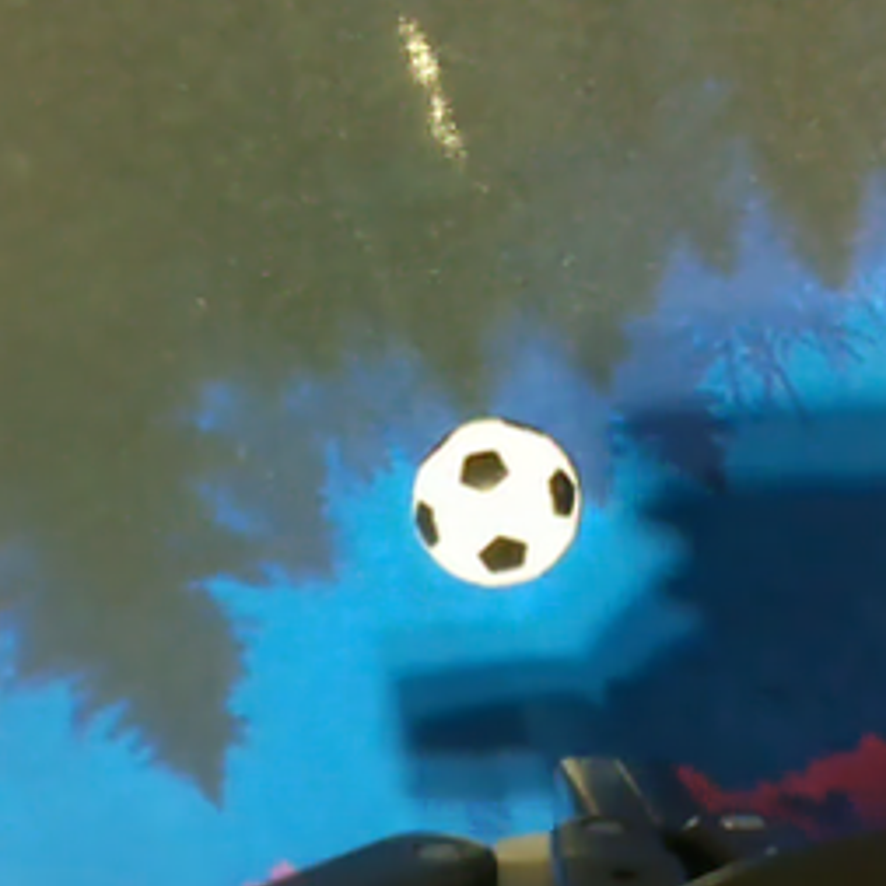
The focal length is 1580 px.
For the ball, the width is 3.4 centimeters.
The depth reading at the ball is 32.9 centimeters.
